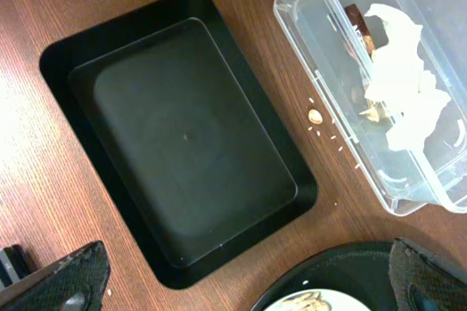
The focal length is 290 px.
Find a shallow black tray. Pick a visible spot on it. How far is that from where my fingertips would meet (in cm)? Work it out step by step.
Where the fingertips would meet: at (248, 255), depth ~ 9.5 cm
Shallow black tray: at (190, 147), depth ~ 33.0 cm
Ahead = object depth - fingertip depth = 33.0 - 9.5 = 23.5 cm
Right of the fingertips ~ -6.9 cm
Down from the fingertips ~ -4.0 cm
Straight-line distance = sqrt(ahead**2 + right**2 + down**2) = sqrt(23.5**2 + (-6.9)**2 + (-4.0)**2) = 24.8 cm
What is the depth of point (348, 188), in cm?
36.3
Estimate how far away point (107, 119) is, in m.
0.316
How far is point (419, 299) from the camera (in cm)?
8.1
